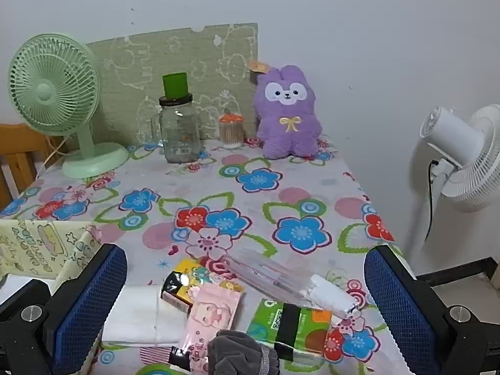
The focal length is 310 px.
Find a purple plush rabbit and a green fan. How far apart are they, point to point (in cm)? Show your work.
Purple plush rabbit: at (290, 127), depth: about 63.1 cm
Green fan: at (52, 72), depth: about 48.8 cm
Difference across the image: about 46.8 cm
Depth difference = 63.1 - 48.8 = 14.3 cm
Total distance = sqrt(difference across the image^2 + depth difference^2) = sqrt(46.8^2 + 14.3^2) = 48.9 cm
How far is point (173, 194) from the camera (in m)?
0.542
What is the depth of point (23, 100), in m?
0.504
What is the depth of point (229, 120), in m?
0.667
